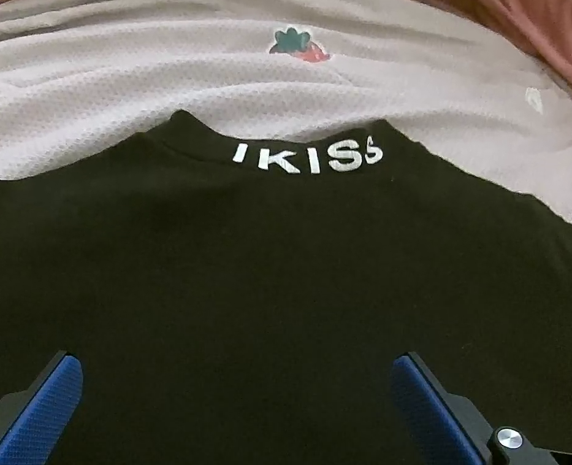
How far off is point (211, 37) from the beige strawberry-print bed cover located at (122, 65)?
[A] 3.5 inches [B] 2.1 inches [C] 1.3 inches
A
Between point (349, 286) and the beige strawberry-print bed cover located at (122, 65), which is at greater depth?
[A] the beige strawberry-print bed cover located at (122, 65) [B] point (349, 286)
A
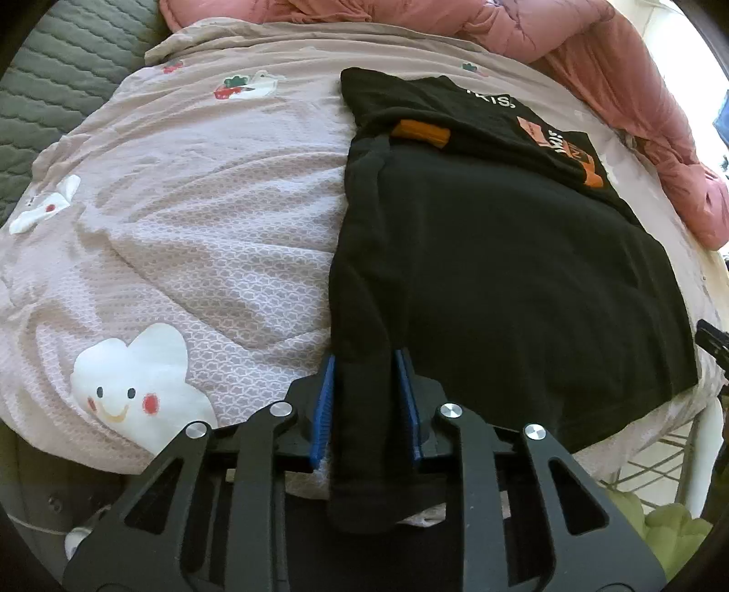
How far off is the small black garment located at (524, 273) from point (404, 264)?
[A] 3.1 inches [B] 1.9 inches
A
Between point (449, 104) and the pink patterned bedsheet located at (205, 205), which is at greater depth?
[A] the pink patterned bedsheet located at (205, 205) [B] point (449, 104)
B
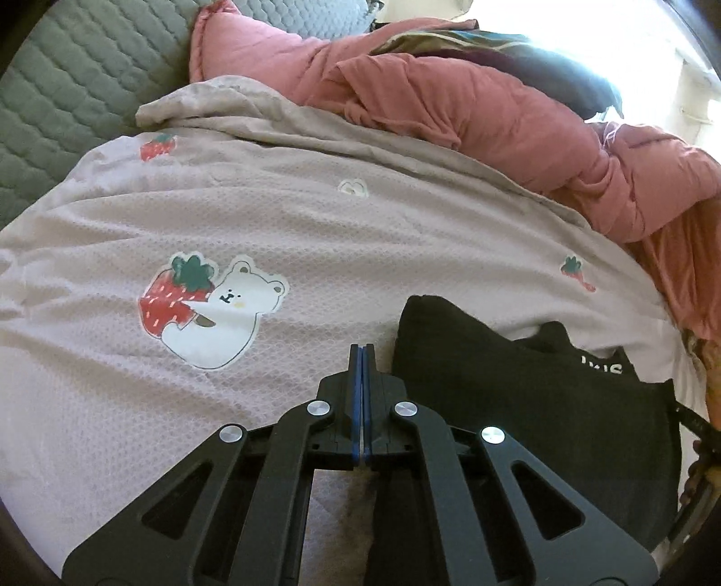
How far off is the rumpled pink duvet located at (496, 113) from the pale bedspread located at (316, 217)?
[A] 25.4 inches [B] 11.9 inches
B
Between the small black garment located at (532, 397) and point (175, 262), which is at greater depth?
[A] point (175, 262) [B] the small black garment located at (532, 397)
A
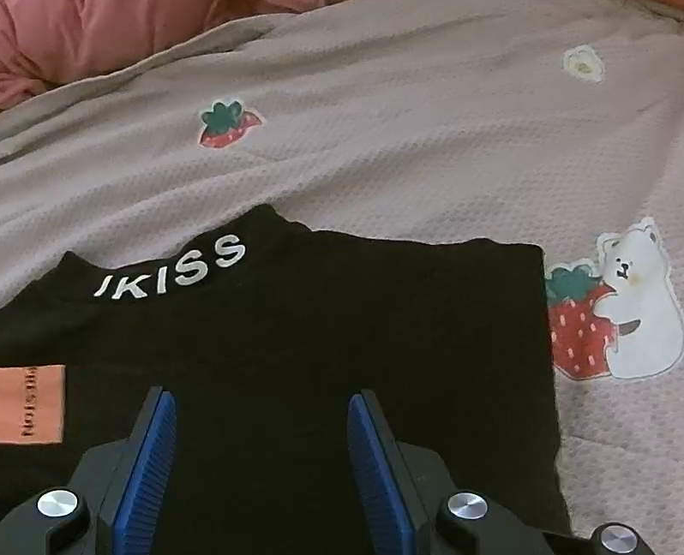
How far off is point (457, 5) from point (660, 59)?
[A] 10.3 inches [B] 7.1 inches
B
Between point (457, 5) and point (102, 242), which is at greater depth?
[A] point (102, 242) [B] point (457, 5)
B
